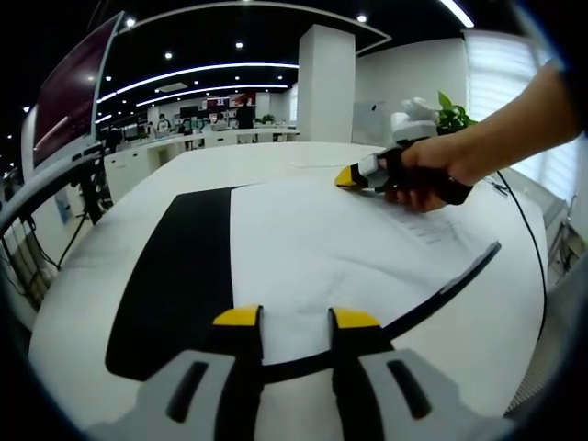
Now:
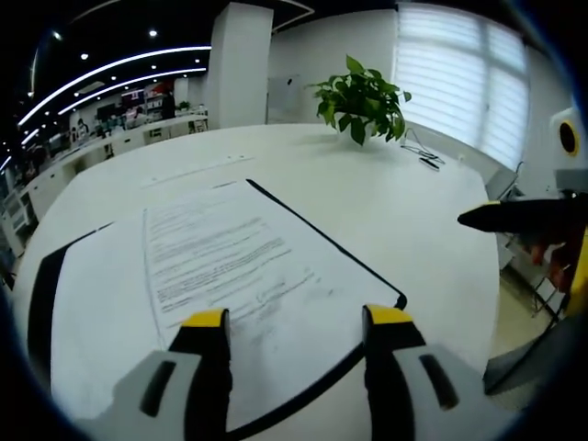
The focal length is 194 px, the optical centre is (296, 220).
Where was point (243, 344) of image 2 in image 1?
[449, 239]
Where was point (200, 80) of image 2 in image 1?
[282, 96]
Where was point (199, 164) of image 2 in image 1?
[342, 162]
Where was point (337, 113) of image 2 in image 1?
hidden
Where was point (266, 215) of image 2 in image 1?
hidden
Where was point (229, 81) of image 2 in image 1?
[318, 100]
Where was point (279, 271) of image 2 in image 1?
[447, 218]
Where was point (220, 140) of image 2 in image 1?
[338, 150]
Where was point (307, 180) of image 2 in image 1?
hidden
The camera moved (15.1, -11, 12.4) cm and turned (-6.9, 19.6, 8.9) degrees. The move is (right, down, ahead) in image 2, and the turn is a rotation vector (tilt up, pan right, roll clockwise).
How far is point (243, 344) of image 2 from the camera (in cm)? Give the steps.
In image 1: (449, 239)
Lens distortion: too large to triangulate
Depth ≈ 10.9 cm
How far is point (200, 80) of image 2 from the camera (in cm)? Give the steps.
In image 1: (282, 96)
Lens distortion: too large to triangulate
Depth ≈ 469.8 cm
